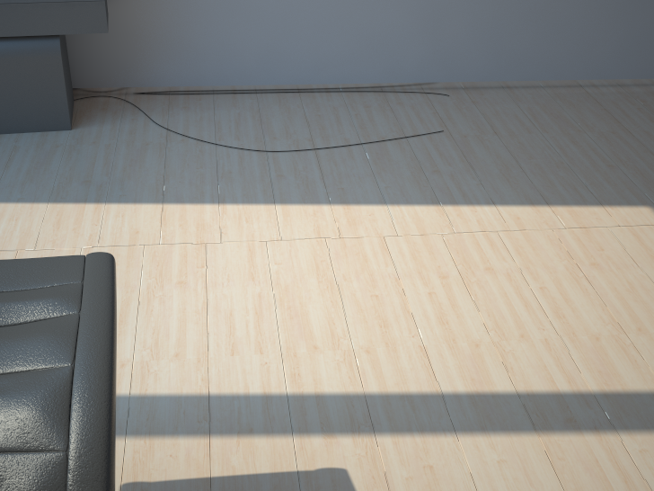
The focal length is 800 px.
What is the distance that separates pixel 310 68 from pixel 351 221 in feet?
4.86

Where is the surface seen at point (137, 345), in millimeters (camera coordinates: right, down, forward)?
(-651, 345, 2732)

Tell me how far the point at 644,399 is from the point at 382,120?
224cm

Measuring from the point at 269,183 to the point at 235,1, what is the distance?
4.06ft

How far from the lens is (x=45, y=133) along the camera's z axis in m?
4.08

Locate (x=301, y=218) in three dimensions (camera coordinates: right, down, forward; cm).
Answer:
(-11, -12, 348)

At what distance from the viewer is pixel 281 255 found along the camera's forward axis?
3.23m

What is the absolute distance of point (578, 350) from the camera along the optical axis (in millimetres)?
2821

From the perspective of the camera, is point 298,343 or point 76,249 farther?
point 76,249

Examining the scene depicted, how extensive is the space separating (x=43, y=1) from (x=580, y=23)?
9.85ft

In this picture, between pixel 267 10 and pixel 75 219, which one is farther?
pixel 267 10

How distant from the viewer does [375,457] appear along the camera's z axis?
2.37 meters

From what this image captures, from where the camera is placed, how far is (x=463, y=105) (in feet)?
15.1

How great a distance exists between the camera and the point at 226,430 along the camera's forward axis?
243 cm

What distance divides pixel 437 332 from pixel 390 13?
7.57 feet

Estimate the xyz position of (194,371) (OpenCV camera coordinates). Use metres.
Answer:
(-0.44, 0.42, 2.64)

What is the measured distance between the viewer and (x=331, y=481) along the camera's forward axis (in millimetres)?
2284

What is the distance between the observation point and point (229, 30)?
4428 millimetres

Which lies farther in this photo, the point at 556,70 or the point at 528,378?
the point at 556,70

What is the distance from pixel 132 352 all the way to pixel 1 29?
6.61 ft

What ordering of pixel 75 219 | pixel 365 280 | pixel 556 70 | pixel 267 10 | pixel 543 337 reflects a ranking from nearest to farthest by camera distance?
1. pixel 543 337
2. pixel 365 280
3. pixel 75 219
4. pixel 267 10
5. pixel 556 70

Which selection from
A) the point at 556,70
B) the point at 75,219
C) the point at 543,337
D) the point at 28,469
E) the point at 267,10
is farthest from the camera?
the point at 556,70

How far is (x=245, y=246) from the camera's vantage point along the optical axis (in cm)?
328
